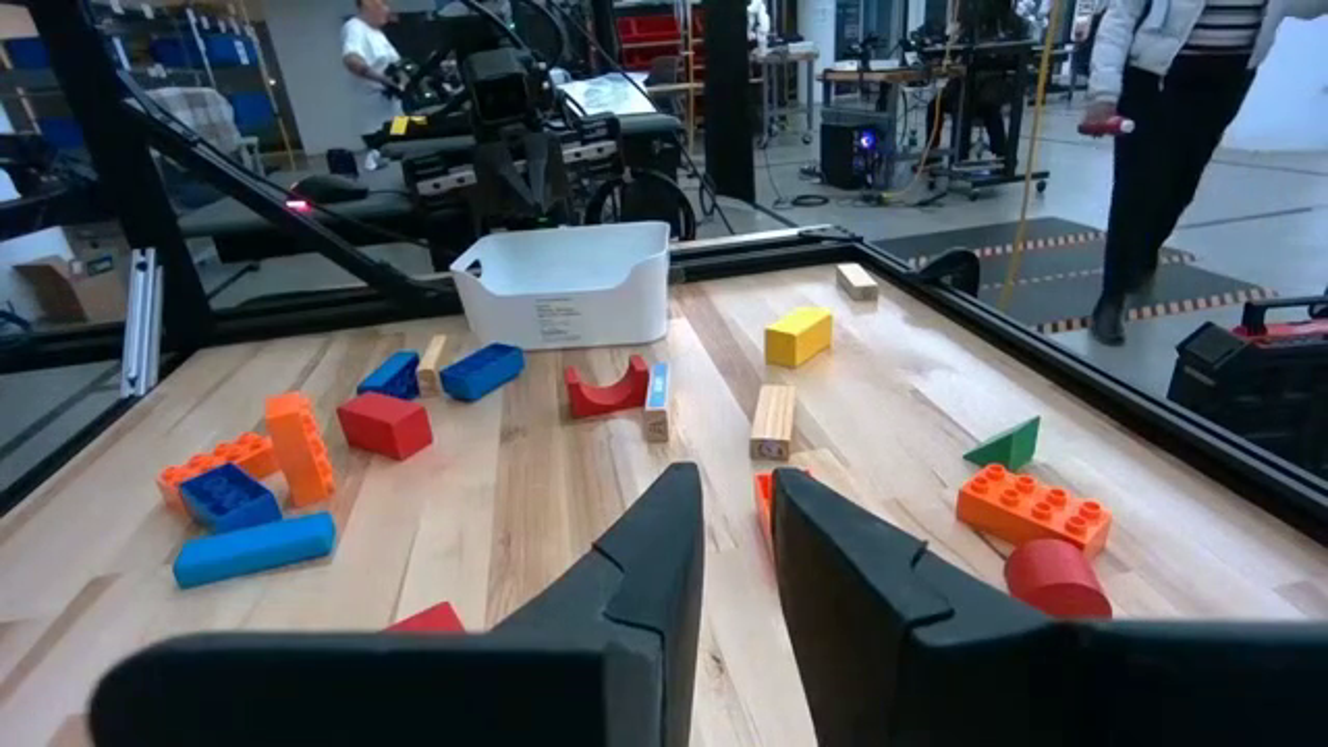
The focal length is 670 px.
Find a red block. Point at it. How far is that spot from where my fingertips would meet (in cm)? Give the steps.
Where the fingertips would meet: at (742, 492), depth ~ 10.9 cm
Red block: at (384, 422), depth ~ 45.0 cm
Ahead = object depth - fingertip depth = 45.0 - 10.9 = 34.1 cm
Right of the fingertips ~ -20.7 cm
Down from the fingertips ~ 1.1 cm
Total distance = sqrt(ahead**2 + right**2 + down**2) = sqrt(34.1**2 + (-20.7)**2 + 1.1**2) = 39.9 cm
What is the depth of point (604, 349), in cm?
60.5
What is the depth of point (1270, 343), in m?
1.514
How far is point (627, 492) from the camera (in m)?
0.406
